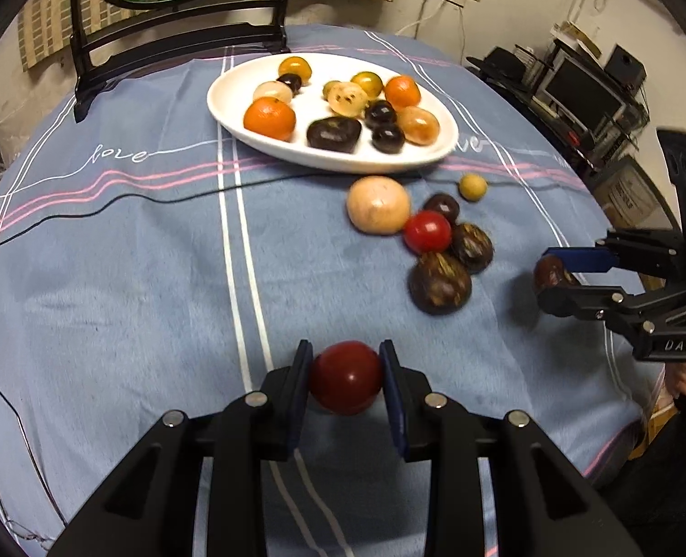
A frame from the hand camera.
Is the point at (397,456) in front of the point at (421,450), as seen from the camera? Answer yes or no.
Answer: No
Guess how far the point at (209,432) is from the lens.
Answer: 6.7 cm
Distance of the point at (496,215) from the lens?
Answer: 23.1 cm
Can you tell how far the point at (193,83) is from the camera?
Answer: 26.6 cm
